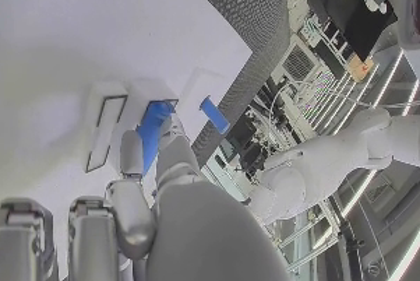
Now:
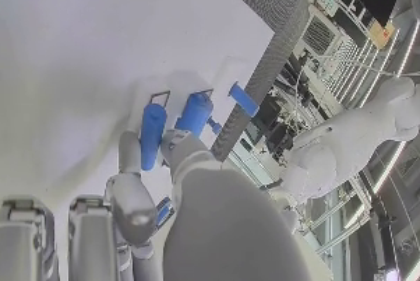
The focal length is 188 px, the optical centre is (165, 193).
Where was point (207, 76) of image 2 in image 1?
[174, 85]
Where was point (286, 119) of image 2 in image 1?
[261, 140]
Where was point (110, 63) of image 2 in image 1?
[64, 60]
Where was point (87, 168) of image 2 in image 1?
[37, 169]
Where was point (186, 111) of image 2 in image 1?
[145, 119]
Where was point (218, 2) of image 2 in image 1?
[191, 9]
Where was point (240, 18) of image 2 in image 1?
[216, 31]
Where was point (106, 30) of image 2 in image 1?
[60, 23]
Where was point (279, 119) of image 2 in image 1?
[254, 139]
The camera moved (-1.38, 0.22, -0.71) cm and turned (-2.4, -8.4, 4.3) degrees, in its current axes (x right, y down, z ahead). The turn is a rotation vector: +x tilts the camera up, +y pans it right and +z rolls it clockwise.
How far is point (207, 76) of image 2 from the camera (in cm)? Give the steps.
In image 1: (174, 85)
Lens distortion: too large to triangulate
Estimated depth ≈ 17.1 cm
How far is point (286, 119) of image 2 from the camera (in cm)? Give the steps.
In image 1: (261, 140)
Lens distortion: too large to triangulate
Estimated depth ≈ 151.2 cm
